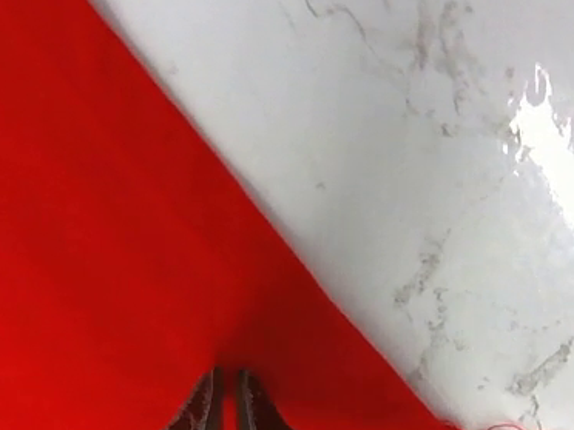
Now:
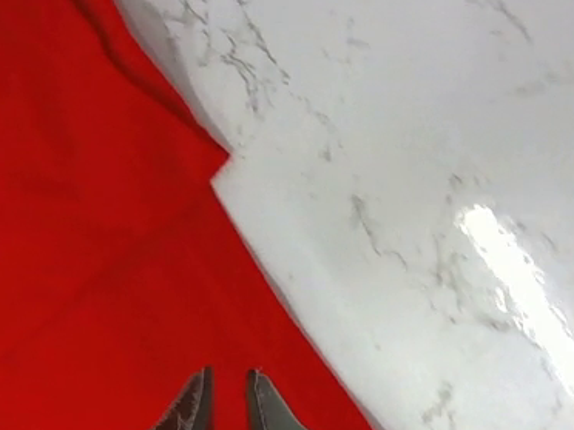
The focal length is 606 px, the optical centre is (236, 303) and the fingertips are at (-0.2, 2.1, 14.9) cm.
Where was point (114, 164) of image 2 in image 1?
out of view
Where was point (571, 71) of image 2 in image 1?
out of view
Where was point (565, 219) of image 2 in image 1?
out of view
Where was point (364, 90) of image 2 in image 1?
out of view
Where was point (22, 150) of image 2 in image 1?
out of view
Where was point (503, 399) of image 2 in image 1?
[523, 270]
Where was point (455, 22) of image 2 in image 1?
out of view
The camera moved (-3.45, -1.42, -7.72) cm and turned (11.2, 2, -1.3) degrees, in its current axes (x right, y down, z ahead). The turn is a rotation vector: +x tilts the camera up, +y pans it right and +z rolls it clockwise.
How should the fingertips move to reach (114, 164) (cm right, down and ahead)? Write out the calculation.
Same point in image 1: out of view, so can't triangulate
Estimated depth ≈ 21.6 cm
Right of the camera = (x - centre x) * depth / focal length = (114 - 236) * 21.6 / 606 = -4.3 cm
Down from the camera = (y - centre y) * depth / focal length = (164 - 303) * 21.6 / 606 = -5.0 cm
Offset = (right, down, depth) - fingertips = (-4.3, -5.0, 21.6) - (-0.2, 2.1, 14.9) = (-4.1, -7.1, 6.7) cm
Between the fingers? no
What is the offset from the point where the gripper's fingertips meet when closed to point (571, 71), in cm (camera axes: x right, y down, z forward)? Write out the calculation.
Same point in image 1: out of view, so can't triangulate
Estimated depth ≈ 17.5 cm
Right of the camera ≈ 9.8 cm
Down from the camera ≈ -6.8 cm
Offset = (right, down, depth) - fingertips = (9.8, -6.8, 17.5) - (-0.2, 2.1, 14.9) = (10.0, -8.9, 2.6) cm
Between the fingers? no
